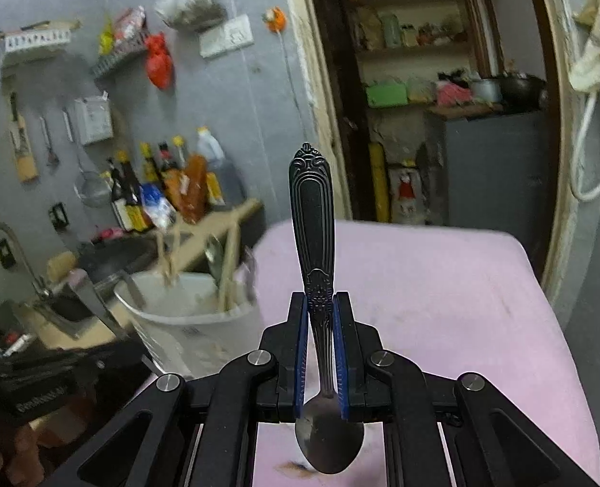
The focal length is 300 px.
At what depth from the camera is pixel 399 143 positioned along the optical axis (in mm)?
1835

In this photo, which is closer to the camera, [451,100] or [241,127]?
[241,127]

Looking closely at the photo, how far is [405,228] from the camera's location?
519mm

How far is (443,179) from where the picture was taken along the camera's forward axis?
1086mm

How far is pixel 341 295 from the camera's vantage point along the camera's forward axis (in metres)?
0.12

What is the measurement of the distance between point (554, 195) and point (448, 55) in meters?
1.40

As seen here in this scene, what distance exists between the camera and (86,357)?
0.14m

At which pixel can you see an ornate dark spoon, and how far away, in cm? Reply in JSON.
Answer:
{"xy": [313, 202], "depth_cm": 9.6}

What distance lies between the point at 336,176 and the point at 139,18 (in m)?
0.87

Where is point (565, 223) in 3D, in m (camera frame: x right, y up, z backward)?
(0.781, 0.044, -0.603)

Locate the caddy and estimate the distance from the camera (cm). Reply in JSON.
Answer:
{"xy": [183, 308], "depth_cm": 32.5}

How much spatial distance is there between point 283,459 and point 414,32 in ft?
7.00

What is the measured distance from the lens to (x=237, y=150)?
2.756ft

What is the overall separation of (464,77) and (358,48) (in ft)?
2.36

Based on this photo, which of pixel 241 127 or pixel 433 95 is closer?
pixel 241 127

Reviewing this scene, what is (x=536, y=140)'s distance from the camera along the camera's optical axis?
2.673ft

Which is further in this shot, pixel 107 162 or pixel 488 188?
pixel 488 188

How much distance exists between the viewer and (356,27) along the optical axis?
1511 mm

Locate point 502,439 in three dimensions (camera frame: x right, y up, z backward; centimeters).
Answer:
(4.9, -5.1, -4.8)
